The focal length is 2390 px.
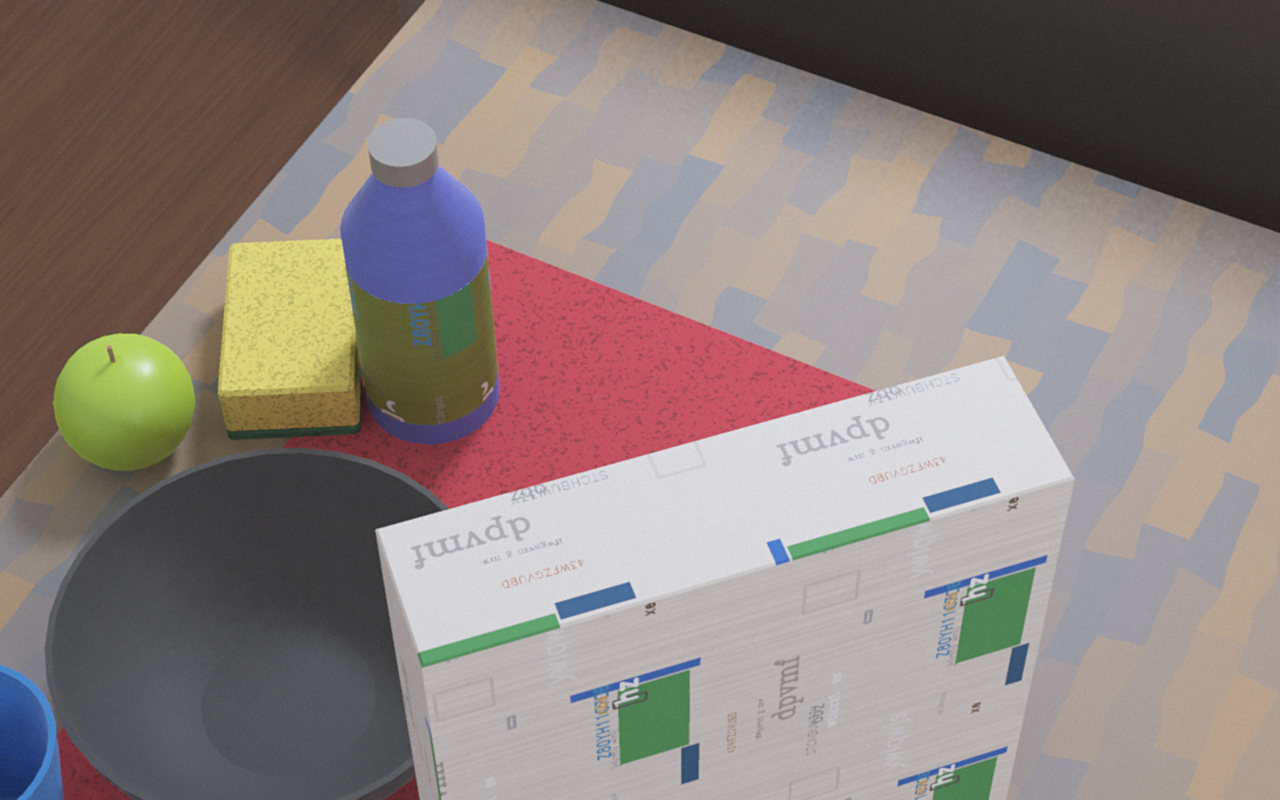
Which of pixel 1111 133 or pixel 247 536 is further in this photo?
pixel 1111 133

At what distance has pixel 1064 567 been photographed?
109.9 centimetres

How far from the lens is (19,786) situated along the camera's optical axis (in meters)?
1.017

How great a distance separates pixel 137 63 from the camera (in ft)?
7.337

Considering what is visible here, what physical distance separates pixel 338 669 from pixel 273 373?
0.505 feet

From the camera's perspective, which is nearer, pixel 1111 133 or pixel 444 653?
pixel 444 653

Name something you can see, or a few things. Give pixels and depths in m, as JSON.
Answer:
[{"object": "bottle", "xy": [420, 291], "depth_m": 1.063}]

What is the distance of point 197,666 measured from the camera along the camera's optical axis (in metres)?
1.063

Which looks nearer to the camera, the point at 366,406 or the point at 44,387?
the point at 366,406

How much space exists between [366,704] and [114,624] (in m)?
0.116

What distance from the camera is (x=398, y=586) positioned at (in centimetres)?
75.1

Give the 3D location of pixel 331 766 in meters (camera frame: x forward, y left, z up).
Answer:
(1.031, 0.133, -0.158)

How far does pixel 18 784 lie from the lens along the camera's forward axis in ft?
3.335

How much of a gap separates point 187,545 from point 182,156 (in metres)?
1.144

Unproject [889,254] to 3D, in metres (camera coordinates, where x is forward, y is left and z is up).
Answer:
(1.224, -0.128, 0.075)

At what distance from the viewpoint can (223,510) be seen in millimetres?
1073

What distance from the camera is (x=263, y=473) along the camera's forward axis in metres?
1.070

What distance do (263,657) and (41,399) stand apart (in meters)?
0.977
